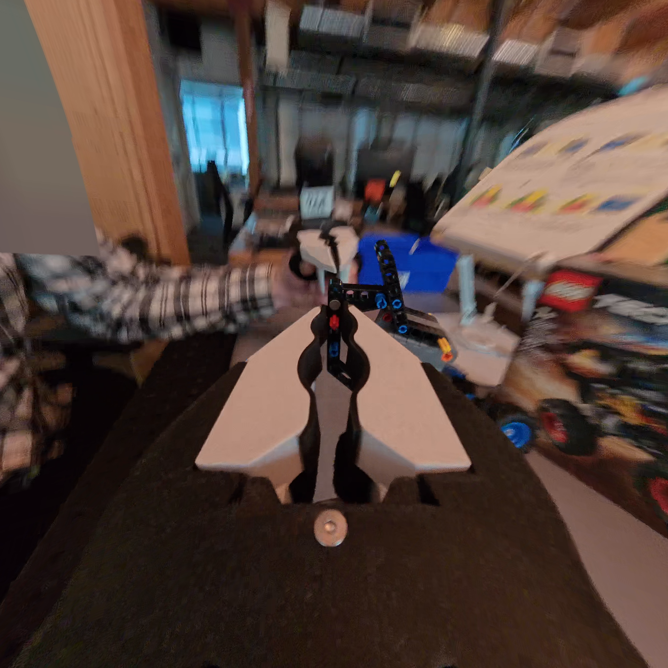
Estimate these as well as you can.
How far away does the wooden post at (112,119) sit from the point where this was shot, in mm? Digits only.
601
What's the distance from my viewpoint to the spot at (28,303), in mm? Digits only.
378
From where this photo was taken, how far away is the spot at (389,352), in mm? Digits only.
99
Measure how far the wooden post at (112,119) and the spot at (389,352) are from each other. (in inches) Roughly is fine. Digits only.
33
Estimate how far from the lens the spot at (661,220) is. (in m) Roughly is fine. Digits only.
0.28
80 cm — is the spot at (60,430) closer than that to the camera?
yes
